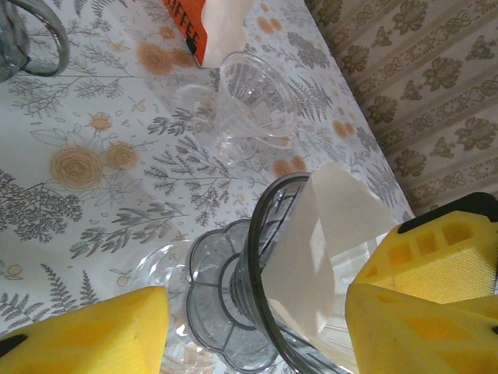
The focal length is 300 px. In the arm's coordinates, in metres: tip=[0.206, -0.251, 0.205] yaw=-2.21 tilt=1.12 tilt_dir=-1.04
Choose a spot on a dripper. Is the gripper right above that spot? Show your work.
Dripper: pixel (225, 295)
Where the gripper would land: (98, 336)
Gap right in the picture ≈ 0.046 m
Gap up in the picture ≈ 0.019 m
Picture right, in the arm's axes = (cos(yaw), sin(yaw)) = (cos(-2.21), sin(-2.21)) = (-0.597, -0.803)
Picture up, in the arm's axes = (-sin(yaw), cos(yaw)) = (0.803, -0.597)
Move = gap right * picture right + gap up * picture up = 0.046 * (-0.597, -0.803) + 0.019 * (0.803, -0.597) = (-0.012, -0.048) m
New position = tip + move = (0.206, -0.251) + (-0.012, -0.048) = (0.194, -0.299) m
Distance to move = sqrt((-0.012)^2 + (-0.048)^2) = 0.049 m
Lined up (within 0.02 m)? 0.049 >= 0.02, so no
